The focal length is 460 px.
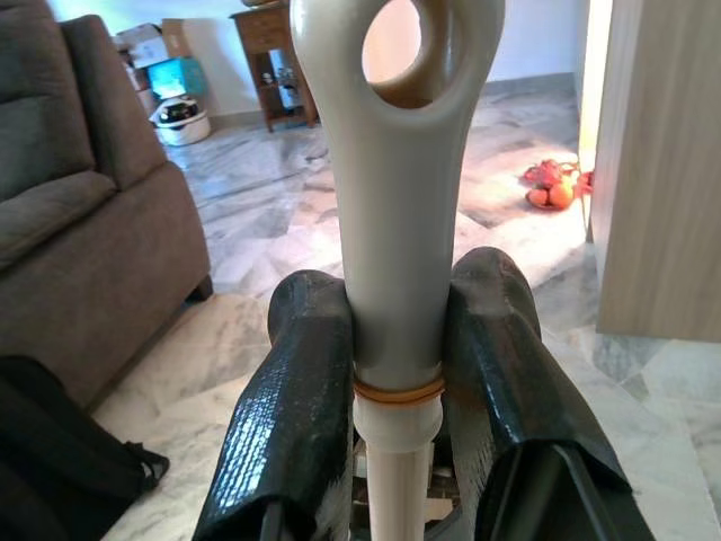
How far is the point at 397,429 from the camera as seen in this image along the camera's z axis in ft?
0.336

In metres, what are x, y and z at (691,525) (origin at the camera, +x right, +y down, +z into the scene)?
(0.526, 0.413, 0.730)

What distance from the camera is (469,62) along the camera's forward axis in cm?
6.4

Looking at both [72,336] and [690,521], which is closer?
[690,521]

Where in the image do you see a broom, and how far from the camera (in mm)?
(388, 227), 73 mm

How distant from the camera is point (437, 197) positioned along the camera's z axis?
0.072 metres

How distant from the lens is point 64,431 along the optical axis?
2.813 ft

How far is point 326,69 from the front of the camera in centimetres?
6.1

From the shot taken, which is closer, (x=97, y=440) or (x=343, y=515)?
(x=343, y=515)

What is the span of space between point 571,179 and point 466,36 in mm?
1655

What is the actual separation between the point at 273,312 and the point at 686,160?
0.925 meters

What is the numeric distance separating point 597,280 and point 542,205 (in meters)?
0.415

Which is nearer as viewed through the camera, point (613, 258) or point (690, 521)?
point (690, 521)

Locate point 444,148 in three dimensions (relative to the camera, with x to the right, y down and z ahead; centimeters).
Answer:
(1.2, -1.8, 6.7)

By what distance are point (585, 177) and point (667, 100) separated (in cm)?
84.2

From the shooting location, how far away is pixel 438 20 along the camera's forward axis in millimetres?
63

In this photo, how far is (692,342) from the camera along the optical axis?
980mm

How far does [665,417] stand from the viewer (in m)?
0.863
